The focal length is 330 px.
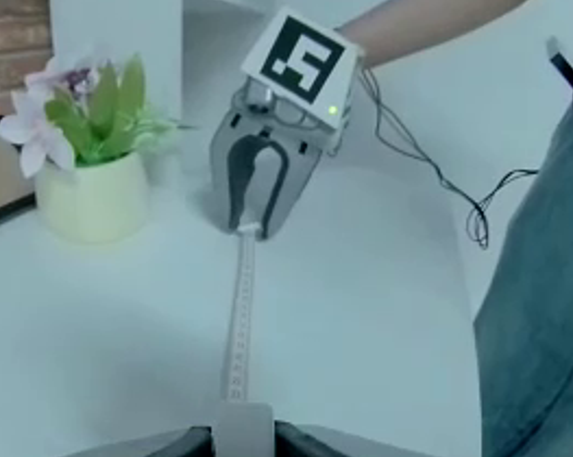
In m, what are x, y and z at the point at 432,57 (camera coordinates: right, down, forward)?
(0.266, -0.307, 0.558)

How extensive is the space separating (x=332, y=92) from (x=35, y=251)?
1.003ft

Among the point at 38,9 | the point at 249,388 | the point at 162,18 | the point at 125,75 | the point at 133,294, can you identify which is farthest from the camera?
the point at 38,9

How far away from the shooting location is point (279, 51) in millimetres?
244

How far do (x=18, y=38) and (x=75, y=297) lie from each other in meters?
0.461

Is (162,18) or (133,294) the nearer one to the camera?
(133,294)

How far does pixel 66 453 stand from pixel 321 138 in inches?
11.55

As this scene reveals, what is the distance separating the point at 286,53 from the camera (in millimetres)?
244

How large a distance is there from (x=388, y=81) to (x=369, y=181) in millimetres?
214

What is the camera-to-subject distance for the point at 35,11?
39.2 centimetres

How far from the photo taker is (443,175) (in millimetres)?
638

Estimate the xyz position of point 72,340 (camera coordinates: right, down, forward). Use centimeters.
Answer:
(-14.6, 7.6, 18.8)

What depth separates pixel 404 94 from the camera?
0.600 meters

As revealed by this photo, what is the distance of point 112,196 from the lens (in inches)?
11.24

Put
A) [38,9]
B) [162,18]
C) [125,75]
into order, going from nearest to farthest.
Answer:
[125,75]
[162,18]
[38,9]

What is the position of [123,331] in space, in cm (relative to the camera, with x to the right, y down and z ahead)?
(-11.4, 7.3, 20.6)

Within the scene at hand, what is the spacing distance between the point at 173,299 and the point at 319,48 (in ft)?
0.729

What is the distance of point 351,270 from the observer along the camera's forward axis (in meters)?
0.316

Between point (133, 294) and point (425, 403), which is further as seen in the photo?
point (133, 294)

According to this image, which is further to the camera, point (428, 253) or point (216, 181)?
point (428, 253)

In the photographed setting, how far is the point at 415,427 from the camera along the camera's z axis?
176 millimetres

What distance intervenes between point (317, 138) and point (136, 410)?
0.252 meters

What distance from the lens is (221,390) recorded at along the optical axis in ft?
0.593
